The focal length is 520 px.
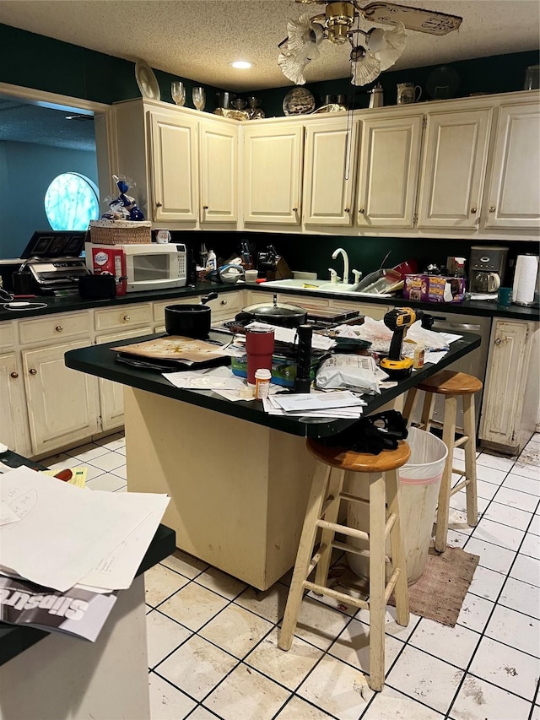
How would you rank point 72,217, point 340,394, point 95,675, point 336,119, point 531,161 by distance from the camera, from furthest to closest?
point 72,217 → point 336,119 → point 531,161 → point 340,394 → point 95,675

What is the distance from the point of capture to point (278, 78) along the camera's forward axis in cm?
417

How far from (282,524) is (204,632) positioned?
0.46m

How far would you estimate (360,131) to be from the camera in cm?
377

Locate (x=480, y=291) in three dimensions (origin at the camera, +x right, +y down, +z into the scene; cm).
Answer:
(145, -47, 357)

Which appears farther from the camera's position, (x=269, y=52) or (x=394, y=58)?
(x=269, y=52)

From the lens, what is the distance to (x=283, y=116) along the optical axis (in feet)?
14.5

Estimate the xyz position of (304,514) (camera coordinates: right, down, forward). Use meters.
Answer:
(0.14, 0.62, 2.08)

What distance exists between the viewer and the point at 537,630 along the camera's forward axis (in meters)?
1.87

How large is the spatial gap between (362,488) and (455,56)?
3089mm

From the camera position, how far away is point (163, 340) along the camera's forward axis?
2014mm

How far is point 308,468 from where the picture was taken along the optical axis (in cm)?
206

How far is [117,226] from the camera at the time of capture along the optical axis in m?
3.40

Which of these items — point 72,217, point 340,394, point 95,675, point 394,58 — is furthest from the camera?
point 72,217

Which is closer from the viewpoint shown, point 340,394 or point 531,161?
point 340,394

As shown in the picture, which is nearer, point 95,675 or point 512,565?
point 95,675

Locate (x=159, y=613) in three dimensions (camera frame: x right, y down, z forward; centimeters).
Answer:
(-41, 93, 191)

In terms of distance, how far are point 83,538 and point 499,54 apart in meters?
3.94

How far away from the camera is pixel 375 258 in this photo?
4262 mm

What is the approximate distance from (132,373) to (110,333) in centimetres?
164

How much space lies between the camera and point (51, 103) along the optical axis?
11.2 ft

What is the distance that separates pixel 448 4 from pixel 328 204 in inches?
61.1

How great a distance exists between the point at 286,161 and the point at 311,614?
133 inches
